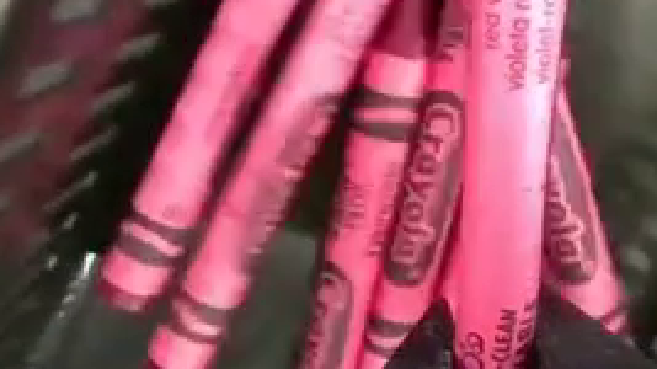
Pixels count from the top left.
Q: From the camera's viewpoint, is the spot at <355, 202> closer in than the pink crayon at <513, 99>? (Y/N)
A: N
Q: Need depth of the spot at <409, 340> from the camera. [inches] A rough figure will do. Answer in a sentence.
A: The spot at <409, 340> is at a depth of 3 inches.
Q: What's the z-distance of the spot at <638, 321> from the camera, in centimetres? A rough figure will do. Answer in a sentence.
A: The spot at <638, 321> lies at roughly 13 centimetres from the camera.
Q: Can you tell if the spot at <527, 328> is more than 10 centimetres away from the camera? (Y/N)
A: N
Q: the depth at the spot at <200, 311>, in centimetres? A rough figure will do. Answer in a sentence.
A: The distance from the camera to the spot at <200, 311> is 10 centimetres.
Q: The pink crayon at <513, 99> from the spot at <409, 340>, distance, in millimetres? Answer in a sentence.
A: From the pink crayon at <513, 99> to the spot at <409, 340> it is 29 millimetres.
